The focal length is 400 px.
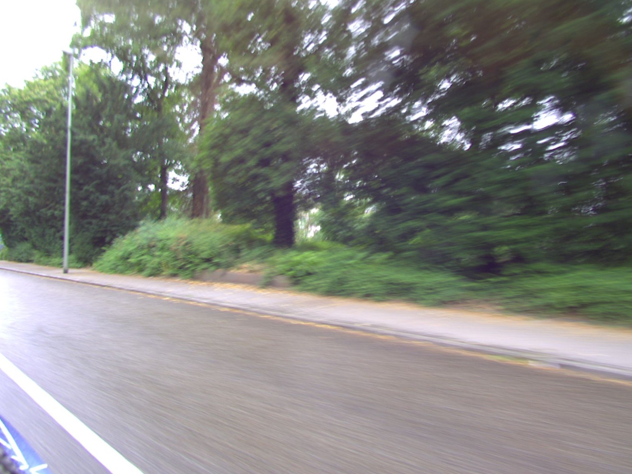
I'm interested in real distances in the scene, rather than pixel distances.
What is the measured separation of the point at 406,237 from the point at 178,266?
9511mm

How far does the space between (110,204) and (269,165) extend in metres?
11.5

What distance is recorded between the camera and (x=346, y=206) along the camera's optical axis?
1069cm

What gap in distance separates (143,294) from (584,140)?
453 inches

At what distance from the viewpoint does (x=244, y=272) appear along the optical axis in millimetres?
12660

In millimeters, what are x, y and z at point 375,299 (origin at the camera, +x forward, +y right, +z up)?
(8841, 1321, -1353)

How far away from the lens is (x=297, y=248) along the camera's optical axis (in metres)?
12.2

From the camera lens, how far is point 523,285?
7.33 meters

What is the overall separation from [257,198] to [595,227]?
953 cm

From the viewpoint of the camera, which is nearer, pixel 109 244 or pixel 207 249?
pixel 207 249

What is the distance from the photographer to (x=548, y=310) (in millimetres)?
6805

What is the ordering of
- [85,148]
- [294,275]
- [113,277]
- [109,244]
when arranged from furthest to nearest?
1. [109,244]
2. [85,148]
3. [113,277]
4. [294,275]

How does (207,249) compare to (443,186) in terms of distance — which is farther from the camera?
(207,249)

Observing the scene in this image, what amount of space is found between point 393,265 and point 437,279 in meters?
1.99

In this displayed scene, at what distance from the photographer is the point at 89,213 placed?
69.1ft

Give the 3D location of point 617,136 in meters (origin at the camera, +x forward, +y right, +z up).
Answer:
(5.88, 4.52, 1.47)

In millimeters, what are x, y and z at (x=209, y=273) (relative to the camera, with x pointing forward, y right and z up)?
(13663, -3659, -1239)

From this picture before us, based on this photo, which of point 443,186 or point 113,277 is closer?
point 443,186

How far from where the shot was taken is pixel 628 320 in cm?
604

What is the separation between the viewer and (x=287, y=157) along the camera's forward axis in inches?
477

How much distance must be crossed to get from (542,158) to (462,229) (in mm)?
1860

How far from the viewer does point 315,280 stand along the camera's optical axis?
1037 centimetres

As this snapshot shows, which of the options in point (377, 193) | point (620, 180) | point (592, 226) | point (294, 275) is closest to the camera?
point (620, 180)
